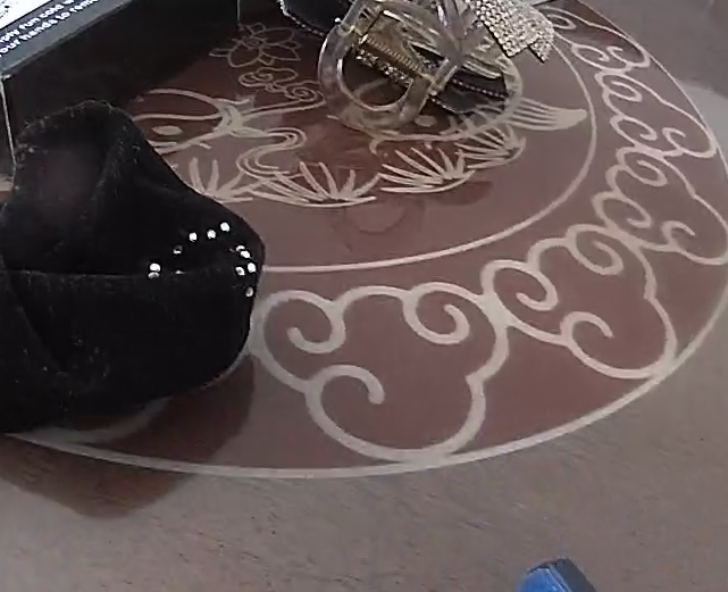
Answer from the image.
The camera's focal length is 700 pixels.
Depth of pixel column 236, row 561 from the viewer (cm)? 11.2
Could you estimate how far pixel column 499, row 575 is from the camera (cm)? 11.8
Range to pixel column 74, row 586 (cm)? 10.3
